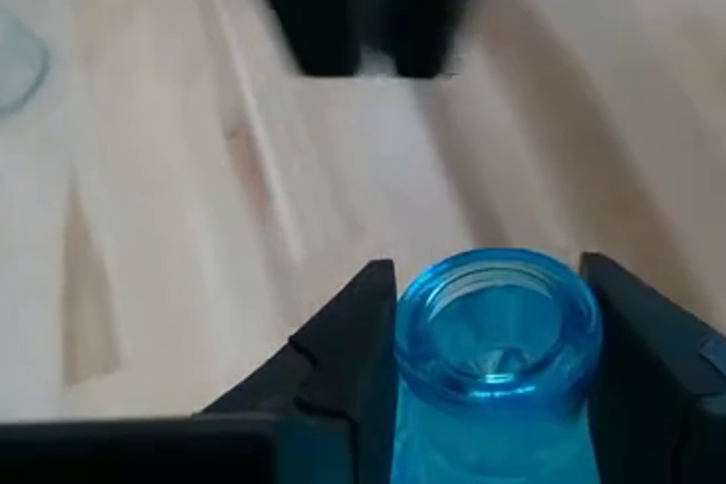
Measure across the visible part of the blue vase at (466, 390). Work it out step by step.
Actual span: about 2.6 cm
Endpoints: (401, 390), (586, 390)
Span in the image = 586 - 401 = 185 px
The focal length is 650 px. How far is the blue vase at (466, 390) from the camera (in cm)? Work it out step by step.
Depth = focal length * actual span / span in the image = 650 * 2.6 / 185 = 9.1 cm
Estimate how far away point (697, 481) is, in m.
0.06
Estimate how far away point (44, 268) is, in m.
0.34
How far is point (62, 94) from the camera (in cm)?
37.9
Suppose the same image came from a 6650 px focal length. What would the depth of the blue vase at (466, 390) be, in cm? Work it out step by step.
Depth = focal length * actual span / span in the image = 6650 * 2.6 / 185 = 93.5 cm
